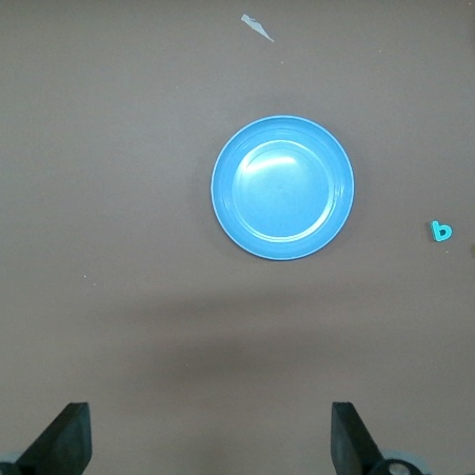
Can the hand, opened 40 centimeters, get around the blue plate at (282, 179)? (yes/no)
Yes.
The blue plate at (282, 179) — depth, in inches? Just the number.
22.7
